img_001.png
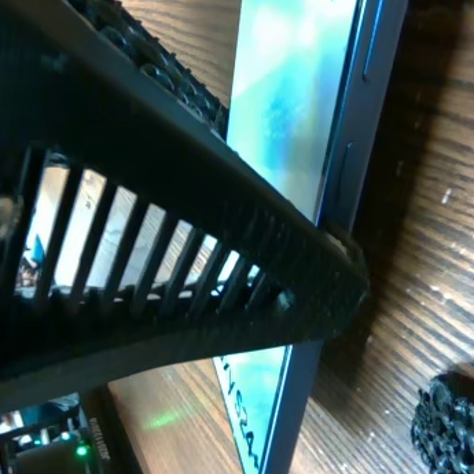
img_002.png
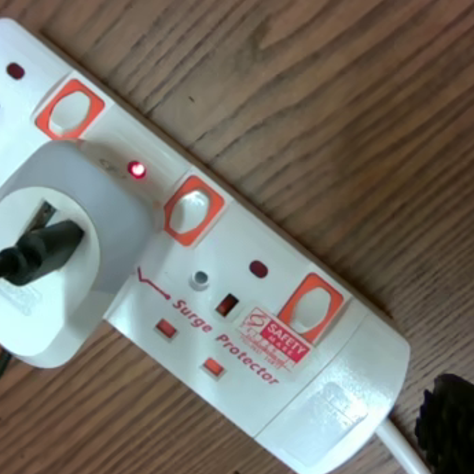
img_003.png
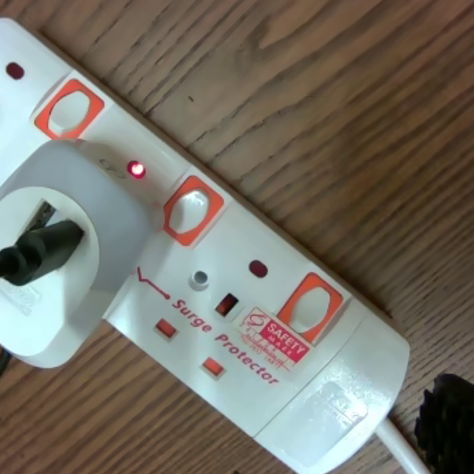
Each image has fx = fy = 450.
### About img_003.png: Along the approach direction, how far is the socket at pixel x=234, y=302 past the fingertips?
approximately 6.0 cm

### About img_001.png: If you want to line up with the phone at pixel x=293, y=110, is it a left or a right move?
right

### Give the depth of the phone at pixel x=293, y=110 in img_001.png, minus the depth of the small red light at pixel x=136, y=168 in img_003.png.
-5.1 cm

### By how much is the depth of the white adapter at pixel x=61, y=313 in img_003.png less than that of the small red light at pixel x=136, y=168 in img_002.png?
2.5 cm

